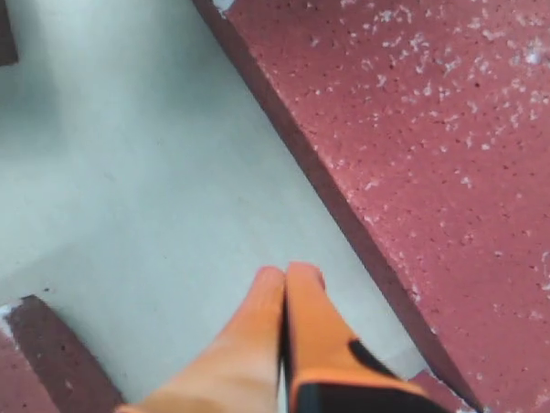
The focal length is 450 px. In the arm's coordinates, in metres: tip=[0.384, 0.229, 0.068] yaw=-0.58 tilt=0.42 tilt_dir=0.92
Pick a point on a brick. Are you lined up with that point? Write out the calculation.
Brick: pixel (49, 376)
Going straight down, the gripper lands at: (278, 260)
Gap right in the image ≈ -0.078 m
Gap up in the image ≈ -0.034 m
Image right, in the arm's axes = (cos(yaw), sin(yaw)) = (cos(-0.58), sin(-0.58)) = (0.836, -0.548)
Image up, in the arm's axes = (-sin(yaw), cos(yaw)) = (0.548, 0.836)
Move = gap right * image right + gap up * image up = -0.078 * (0.836, -0.548) + (-0.034) * (0.548, 0.836) = (-0.084, 0.014) m
Goal = tip + move = (0.384, 0.229) + (-0.084, 0.014) = (0.300, 0.243) m
Distance to move = sqrt((-0.084)^2 + 0.014^2) = 0.085 m
Lined up (within 0.02 m)? 0.085 >= 0.02, so no
